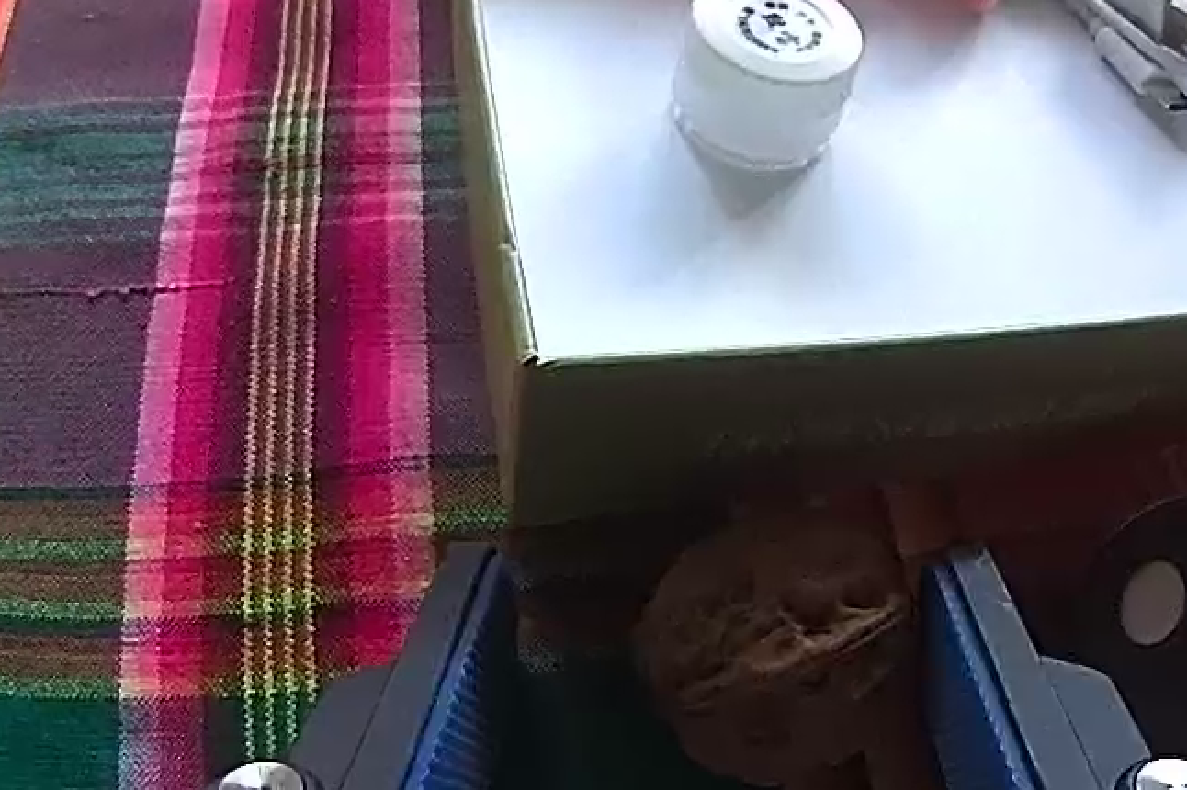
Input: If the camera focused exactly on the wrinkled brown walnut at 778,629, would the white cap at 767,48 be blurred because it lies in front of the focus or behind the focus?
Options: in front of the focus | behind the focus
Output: behind the focus
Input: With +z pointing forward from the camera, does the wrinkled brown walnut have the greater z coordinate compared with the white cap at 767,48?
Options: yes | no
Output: no
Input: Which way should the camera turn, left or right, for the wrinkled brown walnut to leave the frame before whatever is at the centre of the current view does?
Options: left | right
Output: left
